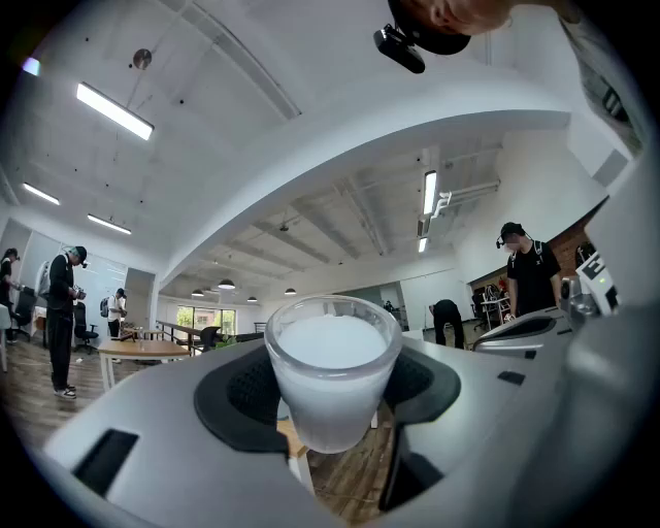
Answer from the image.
**Question:** Report the depth value at the spot at (421, 275).
**Answer:** 5.62 m

**Question:** How far away does the spot at (273, 170) sit from the point where this was shot?
**Answer:** 1.35 m

**Question:** Need depth of the spot at (384, 183) from the camera.
**Answer:** 2.85 m

**Question:** I'm trying to figure out how much farther back the spot at (410, 275) is than the spot at (219, 336). Any idea?
**Answer:** 4.70 m

